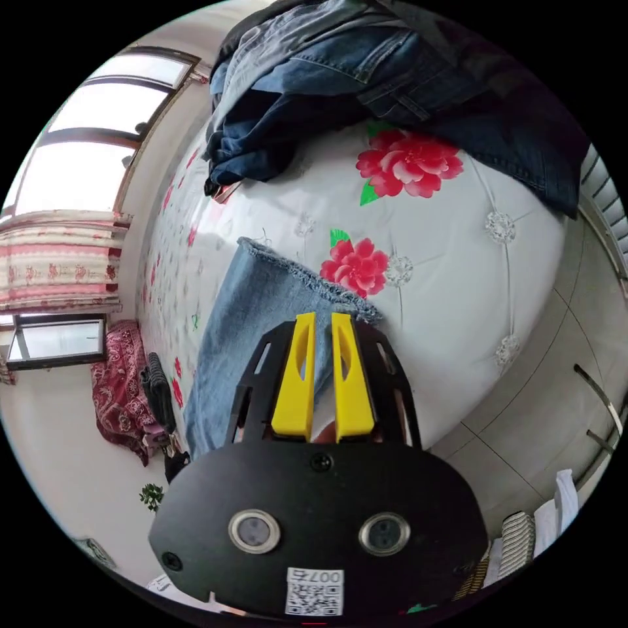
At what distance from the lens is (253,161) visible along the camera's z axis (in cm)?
22.4

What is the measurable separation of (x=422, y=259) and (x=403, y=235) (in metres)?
0.032

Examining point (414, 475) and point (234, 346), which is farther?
point (234, 346)

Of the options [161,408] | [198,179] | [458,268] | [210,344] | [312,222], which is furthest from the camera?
[161,408]

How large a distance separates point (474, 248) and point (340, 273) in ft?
0.480

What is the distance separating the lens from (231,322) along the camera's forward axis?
11.17 inches

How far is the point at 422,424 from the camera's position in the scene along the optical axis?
0.520ft

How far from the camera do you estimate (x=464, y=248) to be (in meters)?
0.134

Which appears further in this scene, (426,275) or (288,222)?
(288,222)

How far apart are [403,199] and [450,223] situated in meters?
0.056

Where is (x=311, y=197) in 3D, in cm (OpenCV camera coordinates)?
(-0.5, -17.2, 22.6)

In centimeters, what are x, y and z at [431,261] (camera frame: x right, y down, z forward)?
(11.3, -5.7, 15.3)

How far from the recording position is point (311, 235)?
0.228 meters

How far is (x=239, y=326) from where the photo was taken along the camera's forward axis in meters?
0.282

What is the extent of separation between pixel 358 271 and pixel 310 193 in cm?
14.1

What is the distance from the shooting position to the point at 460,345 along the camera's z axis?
14.1 cm

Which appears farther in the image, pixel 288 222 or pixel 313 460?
pixel 288 222

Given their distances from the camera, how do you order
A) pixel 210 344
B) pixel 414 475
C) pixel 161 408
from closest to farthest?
pixel 414 475 → pixel 210 344 → pixel 161 408

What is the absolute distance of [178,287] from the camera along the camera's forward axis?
0.532 metres

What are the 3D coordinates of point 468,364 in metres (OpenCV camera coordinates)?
(0.144, 0.041, 0.136)

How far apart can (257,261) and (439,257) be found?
22.1 cm

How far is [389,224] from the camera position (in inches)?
6.81

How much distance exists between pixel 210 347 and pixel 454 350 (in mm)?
384
